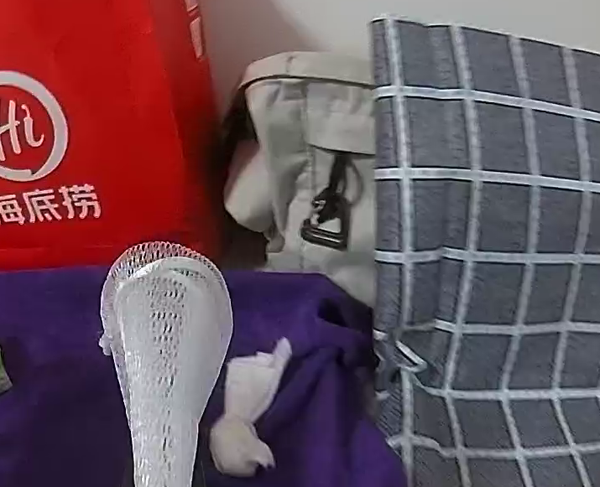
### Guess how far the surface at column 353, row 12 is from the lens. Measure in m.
The camera is 0.384 metres from the surface at column 353, row 12.

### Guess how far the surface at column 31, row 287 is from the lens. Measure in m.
The camera is 0.357 metres from the surface at column 31, row 287.

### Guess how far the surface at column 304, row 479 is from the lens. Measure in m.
The camera is 0.237 metres from the surface at column 304, row 479.

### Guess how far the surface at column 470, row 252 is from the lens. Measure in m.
The camera is 0.272 metres from the surface at column 470, row 252.

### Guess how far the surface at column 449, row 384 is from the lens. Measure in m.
The camera is 0.294 metres from the surface at column 449, row 384.

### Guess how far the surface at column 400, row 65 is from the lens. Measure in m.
The camera is 0.258 metres from the surface at column 400, row 65.

